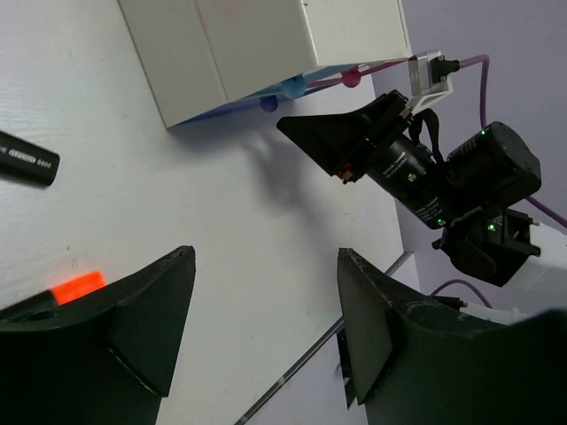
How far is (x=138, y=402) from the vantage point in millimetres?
91

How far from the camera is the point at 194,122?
1.117ft

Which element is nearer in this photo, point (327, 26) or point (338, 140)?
point (327, 26)

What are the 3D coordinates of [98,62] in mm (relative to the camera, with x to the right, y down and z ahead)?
(-140, -121, 271)

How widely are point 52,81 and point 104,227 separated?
0.109 meters

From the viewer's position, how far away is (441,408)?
61 millimetres

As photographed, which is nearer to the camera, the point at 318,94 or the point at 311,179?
the point at 311,179

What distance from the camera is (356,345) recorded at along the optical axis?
0.112 m

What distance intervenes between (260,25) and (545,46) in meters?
0.613

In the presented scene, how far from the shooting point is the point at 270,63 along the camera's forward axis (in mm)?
232

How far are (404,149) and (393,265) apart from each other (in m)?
0.429

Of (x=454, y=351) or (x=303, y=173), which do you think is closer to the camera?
(x=454, y=351)

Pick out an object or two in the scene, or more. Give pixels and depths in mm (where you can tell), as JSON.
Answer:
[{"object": "pink knob", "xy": [352, 78]}, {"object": "box", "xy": [240, 44], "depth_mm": 240}]

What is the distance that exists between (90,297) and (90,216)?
189mm

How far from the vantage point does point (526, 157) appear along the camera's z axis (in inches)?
12.27

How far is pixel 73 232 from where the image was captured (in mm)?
244

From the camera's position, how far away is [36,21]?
0.784 feet

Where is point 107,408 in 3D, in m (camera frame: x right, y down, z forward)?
(-0.038, 0.043, 0.077)
